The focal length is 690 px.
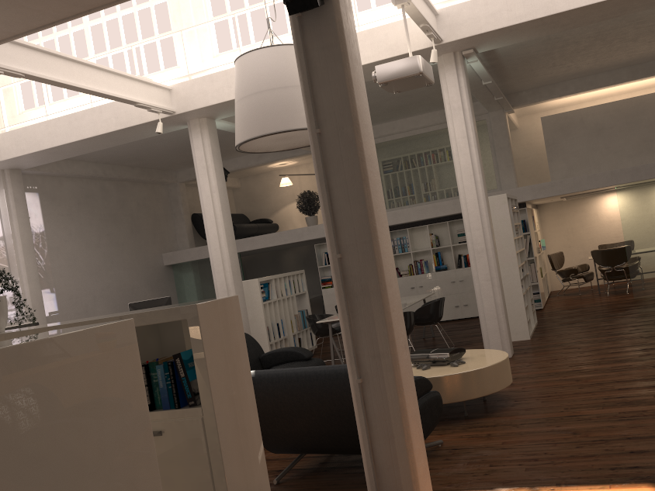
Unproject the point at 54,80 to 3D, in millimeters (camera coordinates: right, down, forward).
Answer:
(-3668, -2221, 9378)

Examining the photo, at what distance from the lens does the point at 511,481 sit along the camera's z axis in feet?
18.4

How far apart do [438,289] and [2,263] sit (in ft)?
32.7

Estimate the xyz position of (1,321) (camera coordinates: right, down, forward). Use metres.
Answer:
(-2.44, 0.57, 5.19)

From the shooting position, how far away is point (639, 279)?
1561 cm

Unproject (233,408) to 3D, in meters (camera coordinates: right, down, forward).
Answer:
(-0.61, 1.06, 4.46)

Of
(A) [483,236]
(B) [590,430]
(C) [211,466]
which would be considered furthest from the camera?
(A) [483,236]

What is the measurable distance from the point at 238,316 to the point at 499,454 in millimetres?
3086

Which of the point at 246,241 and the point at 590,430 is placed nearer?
the point at 590,430

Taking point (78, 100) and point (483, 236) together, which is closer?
point (483, 236)

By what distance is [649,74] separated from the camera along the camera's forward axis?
624 inches

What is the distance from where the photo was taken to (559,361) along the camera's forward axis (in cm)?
1011

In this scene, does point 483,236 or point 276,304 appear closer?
point 483,236

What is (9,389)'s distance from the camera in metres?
2.85

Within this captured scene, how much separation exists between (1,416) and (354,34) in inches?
149

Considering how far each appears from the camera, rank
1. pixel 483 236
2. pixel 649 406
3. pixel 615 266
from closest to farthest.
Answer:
pixel 649 406 < pixel 483 236 < pixel 615 266

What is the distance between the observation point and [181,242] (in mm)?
20428

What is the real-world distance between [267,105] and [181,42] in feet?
18.9

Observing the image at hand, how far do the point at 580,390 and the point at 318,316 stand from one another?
6.62 m

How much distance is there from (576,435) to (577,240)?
14.8 m

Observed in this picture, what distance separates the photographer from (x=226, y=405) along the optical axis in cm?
438

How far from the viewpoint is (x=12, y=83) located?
1344 cm

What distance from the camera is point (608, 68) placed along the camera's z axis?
15845mm
